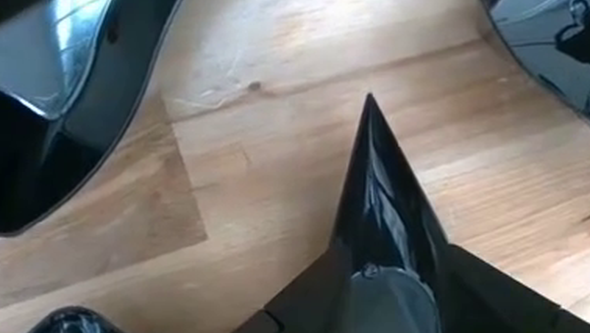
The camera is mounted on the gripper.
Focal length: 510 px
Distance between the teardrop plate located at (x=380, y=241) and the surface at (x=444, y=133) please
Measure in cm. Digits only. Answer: 4.7
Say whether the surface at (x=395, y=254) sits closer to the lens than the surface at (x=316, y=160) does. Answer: yes
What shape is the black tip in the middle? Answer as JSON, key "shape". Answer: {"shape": "pointed, like a cone"}
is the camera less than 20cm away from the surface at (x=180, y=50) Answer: yes
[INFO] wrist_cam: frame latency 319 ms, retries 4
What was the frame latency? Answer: The frame latency was 319 ms.
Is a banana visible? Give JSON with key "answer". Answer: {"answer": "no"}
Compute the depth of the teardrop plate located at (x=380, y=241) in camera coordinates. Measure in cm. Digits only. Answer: 12.1
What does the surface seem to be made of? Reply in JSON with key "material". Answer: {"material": "wood"}
